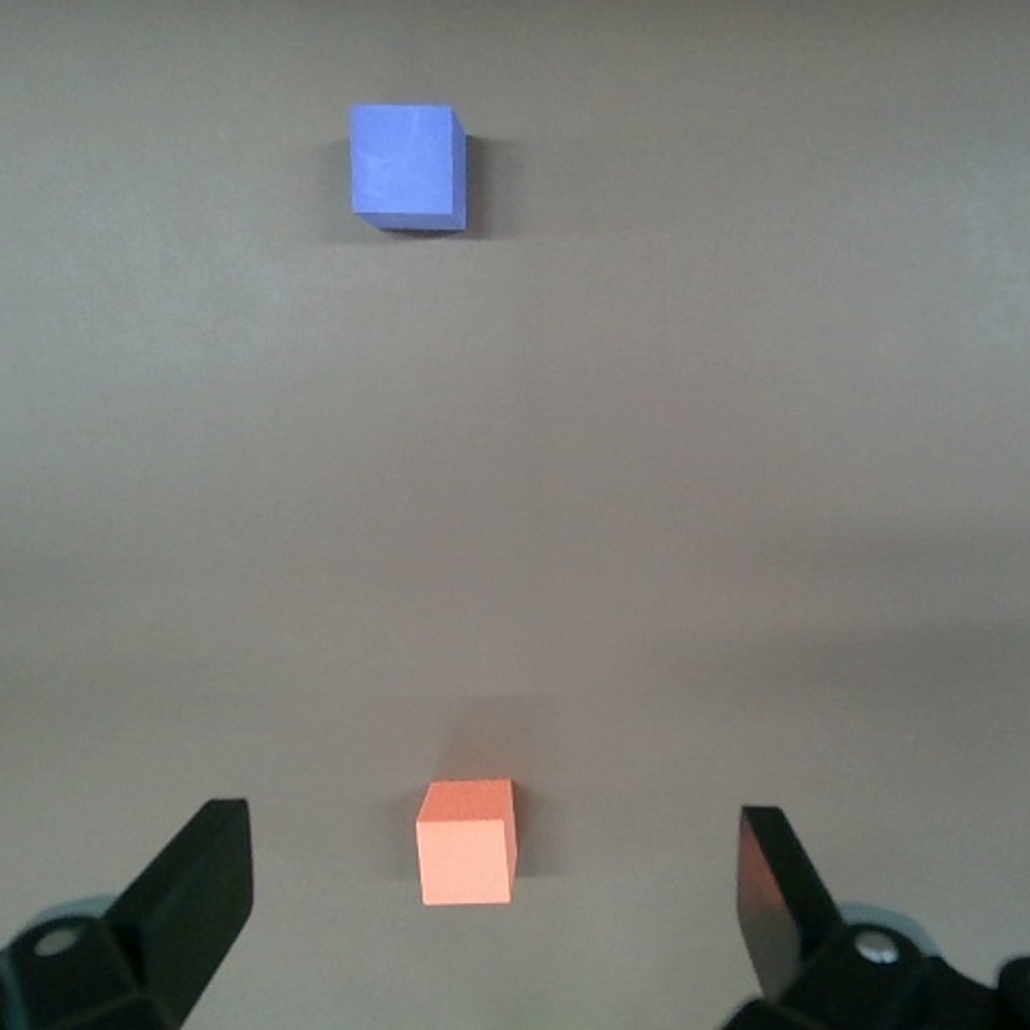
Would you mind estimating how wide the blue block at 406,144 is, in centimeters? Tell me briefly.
A grasp on the blue block at 406,144 requires a jaw opening of about 6.5 centimeters.
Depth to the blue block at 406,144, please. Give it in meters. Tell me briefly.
The blue block at 406,144 lies at roughly 0.474 meters from the camera.
